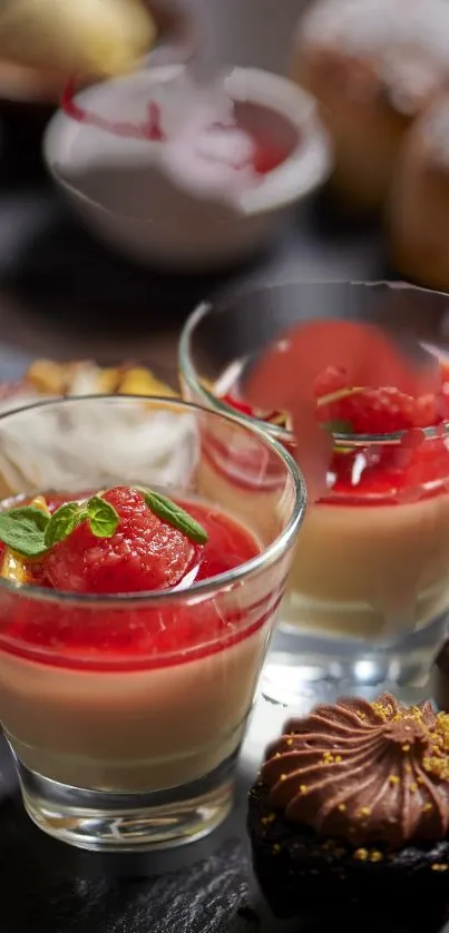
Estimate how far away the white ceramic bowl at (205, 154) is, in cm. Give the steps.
Edges: (43, 154), (332, 154)
Actual span ≈ 8.8 cm
Apparent span = 332 − 43 = 289 px
Focal length ≈ 2580 px
Depth = focal length × actual span / apparent span = 2580 × 8.8 / 289 = 78.6 cm
